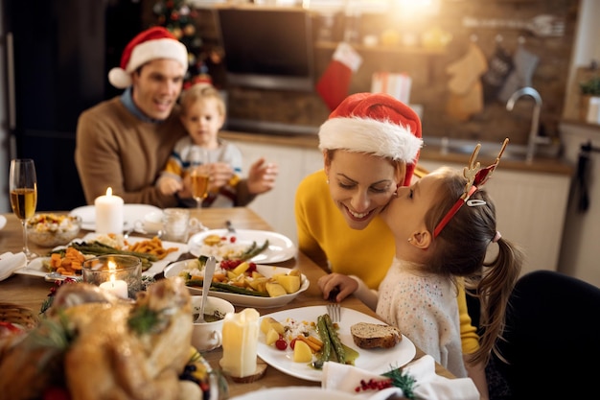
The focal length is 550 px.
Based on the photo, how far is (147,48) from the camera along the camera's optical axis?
2.70 m

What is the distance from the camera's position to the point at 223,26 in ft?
14.8

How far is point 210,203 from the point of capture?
275 centimetres

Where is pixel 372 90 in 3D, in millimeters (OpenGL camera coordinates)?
(581, 878, -4410)

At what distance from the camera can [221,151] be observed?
293 centimetres

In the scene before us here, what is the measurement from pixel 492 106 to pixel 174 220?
3.27 meters

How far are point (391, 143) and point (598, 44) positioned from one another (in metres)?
3.29

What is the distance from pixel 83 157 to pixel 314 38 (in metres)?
2.52

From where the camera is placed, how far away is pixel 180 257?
1.72 metres

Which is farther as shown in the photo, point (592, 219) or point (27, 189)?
point (592, 219)

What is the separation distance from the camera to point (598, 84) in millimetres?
3566

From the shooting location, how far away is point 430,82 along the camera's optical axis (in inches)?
176

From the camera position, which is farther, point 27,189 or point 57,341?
point 27,189

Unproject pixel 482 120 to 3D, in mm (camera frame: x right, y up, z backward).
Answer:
(1460, 636, -4391)

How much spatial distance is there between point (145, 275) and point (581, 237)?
3.07 m

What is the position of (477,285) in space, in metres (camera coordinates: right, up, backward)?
(0.47, -0.23, -1.46)

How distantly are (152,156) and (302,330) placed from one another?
5.89 ft

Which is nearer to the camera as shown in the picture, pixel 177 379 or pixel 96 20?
pixel 177 379

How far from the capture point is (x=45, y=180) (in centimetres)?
443

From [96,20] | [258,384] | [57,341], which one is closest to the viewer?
[57,341]

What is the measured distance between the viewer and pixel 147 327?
2.23 ft

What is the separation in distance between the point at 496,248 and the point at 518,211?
1863 mm

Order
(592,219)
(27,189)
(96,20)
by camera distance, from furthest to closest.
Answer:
1. (96,20)
2. (592,219)
3. (27,189)
